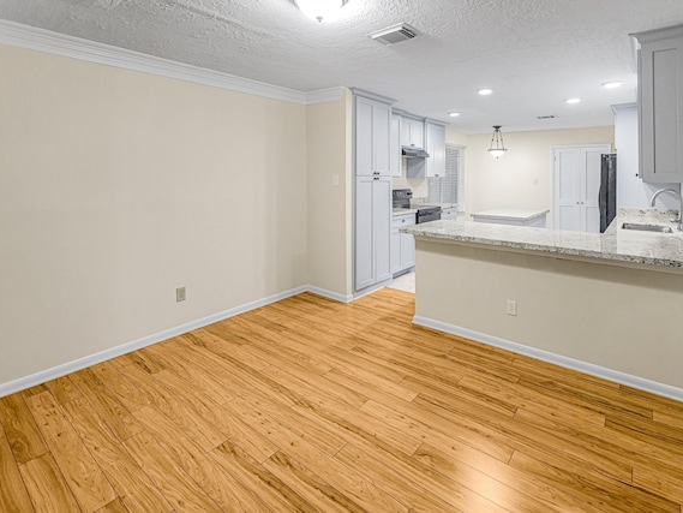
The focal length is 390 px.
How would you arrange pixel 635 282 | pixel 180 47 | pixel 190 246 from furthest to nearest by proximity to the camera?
pixel 190 246 > pixel 180 47 > pixel 635 282

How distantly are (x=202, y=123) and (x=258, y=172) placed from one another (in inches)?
29.0

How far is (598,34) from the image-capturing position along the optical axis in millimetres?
2567

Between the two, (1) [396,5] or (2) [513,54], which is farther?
(2) [513,54]

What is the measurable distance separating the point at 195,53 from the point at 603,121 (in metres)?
6.45

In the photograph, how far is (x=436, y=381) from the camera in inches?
105

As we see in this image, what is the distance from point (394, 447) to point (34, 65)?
3292 mm

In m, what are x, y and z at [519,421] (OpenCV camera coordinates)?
(1.03, 0.95, 2.21)

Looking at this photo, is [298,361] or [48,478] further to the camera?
[298,361]

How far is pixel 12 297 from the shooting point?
8.86 ft

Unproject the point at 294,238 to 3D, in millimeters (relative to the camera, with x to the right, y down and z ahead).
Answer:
(-543, -211, 4613)

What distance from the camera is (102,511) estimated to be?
171 centimetres

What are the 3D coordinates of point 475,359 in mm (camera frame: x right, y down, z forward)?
(1037, 795, 2966)

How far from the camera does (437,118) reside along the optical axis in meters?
6.16

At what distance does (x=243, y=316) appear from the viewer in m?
4.04

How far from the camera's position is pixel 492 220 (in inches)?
242

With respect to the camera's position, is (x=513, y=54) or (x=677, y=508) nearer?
(x=677, y=508)

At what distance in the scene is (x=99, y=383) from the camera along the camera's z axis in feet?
9.15

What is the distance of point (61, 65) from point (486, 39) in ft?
9.66

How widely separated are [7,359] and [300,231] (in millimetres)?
2809

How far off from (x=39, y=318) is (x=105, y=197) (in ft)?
3.17

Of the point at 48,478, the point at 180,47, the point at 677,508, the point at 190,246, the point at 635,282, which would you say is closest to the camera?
the point at 677,508

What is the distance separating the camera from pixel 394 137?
16.7 ft
